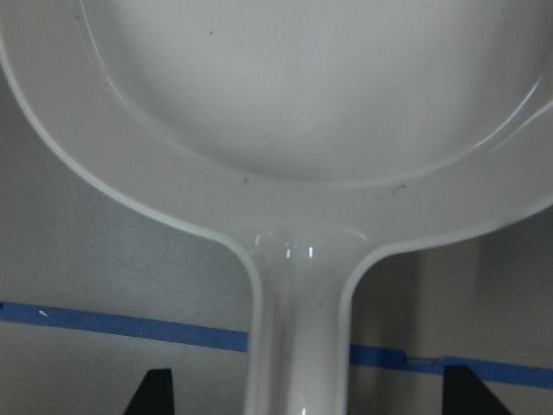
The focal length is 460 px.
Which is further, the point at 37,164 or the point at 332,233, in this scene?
the point at 37,164

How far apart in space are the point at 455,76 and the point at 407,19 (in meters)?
0.030

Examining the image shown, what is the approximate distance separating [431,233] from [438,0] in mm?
98

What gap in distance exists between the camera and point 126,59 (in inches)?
7.45

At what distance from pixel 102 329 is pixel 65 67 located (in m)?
0.117

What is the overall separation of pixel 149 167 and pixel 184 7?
0.230 ft

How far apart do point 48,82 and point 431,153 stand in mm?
147

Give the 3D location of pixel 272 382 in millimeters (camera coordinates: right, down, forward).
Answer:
(-1, 53, 139)

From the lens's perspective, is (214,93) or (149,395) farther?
(214,93)

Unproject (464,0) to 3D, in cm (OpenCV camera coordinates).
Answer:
(7.4, -8.1, 18.1)

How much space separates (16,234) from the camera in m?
0.209

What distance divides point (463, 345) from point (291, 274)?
0.350 ft

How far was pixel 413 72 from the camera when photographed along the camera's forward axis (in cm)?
18.7

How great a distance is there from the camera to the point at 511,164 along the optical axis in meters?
0.165

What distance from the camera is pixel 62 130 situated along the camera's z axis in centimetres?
14.8

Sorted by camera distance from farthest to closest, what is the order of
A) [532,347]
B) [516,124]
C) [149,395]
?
[532,347], [516,124], [149,395]

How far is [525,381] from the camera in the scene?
20.4 cm

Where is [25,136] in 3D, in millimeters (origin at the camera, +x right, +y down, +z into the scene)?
(-112, -31, 203)

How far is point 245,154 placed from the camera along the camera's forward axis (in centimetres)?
19.4

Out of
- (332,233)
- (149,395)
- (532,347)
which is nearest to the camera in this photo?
(149,395)

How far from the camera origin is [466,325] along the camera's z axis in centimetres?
20.2

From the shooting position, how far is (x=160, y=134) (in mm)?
193

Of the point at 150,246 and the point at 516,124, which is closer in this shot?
the point at 516,124
